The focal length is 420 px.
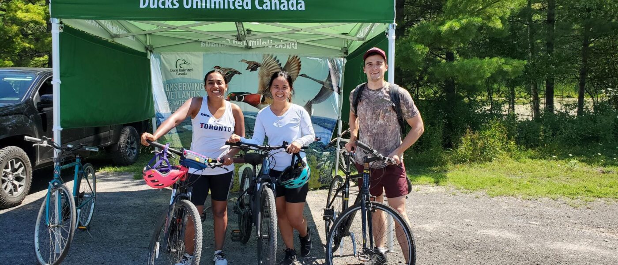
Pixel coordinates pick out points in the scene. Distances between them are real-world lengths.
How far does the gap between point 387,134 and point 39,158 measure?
5243mm

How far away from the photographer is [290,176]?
3.46 meters

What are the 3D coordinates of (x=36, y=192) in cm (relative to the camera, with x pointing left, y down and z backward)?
(409, 90, -629)

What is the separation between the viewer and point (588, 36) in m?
11.4

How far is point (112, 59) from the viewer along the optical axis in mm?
5453

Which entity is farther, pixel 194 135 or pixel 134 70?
pixel 134 70

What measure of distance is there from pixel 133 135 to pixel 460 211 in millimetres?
6761

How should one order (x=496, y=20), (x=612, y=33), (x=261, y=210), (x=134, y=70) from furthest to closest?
(x=612, y=33) → (x=496, y=20) → (x=134, y=70) → (x=261, y=210)

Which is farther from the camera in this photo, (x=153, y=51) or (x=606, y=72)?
(x=606, y=72)

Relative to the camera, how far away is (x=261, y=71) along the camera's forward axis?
6762 mm

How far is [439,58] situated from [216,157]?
7.35 metres

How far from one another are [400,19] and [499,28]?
2.39 metres

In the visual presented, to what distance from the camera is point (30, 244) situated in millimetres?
4188

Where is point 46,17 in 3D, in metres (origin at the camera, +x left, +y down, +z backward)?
(7.04, -3.09, -11.23)

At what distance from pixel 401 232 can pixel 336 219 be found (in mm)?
519

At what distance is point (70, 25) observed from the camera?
433 cm

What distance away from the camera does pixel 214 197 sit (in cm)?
354

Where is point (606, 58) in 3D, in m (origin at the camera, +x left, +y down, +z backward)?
(-8.77, -2.19, -12.34)

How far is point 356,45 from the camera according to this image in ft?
20.8

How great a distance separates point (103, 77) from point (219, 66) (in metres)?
1.89

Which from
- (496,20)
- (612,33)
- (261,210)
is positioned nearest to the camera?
(261,210)

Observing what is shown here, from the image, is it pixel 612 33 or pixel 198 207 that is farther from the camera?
pixel 612 33

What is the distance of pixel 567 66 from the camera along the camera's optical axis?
11602 millimetres
